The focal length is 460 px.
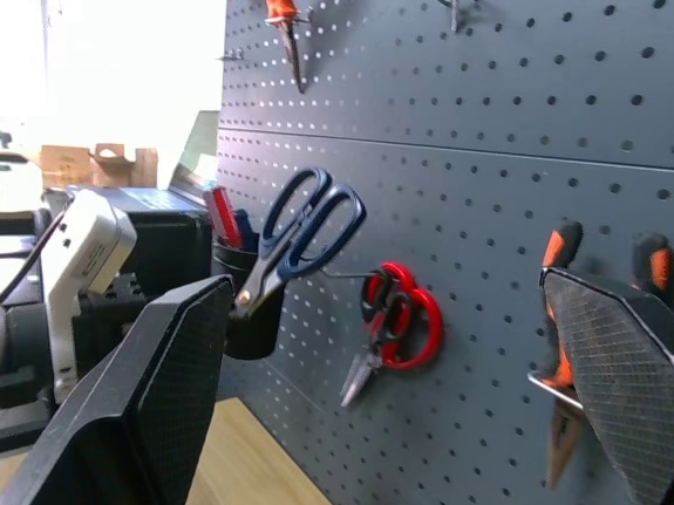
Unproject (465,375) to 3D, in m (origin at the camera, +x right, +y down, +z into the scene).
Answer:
(0.094, 0.089, 0.336)

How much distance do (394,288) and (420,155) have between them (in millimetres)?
109

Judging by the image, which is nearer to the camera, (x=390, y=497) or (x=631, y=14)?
(x=631, y=14)

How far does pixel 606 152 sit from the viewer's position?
0.828 feet

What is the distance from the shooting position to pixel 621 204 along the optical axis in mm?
248

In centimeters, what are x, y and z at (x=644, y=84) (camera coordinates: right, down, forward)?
(16.0, -8.7, 23.6)

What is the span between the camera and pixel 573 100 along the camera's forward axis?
26.5 cm

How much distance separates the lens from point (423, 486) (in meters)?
0.38

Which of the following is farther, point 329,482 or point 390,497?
point 329,482

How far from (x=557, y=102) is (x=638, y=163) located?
0.195 feet

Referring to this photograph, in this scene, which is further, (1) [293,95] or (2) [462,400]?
(1) [293,95]

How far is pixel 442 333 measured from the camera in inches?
13.84

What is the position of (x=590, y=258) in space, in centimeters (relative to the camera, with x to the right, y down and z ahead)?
(14.5, 0.3, 26.3)

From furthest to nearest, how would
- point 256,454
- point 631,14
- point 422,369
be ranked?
point 256,454 → point 422,369 → point 631,14

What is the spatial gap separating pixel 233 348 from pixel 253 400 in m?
0.24

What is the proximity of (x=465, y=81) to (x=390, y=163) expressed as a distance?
0.302 feet

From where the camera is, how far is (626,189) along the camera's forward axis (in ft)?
0.81

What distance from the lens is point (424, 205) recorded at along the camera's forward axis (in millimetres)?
359

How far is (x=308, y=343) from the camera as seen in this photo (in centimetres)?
51.7

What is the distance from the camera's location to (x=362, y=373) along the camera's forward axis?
42.7 cm

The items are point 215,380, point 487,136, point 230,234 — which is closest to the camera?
point 215,380

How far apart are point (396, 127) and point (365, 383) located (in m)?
0.23

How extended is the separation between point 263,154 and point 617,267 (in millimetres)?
433
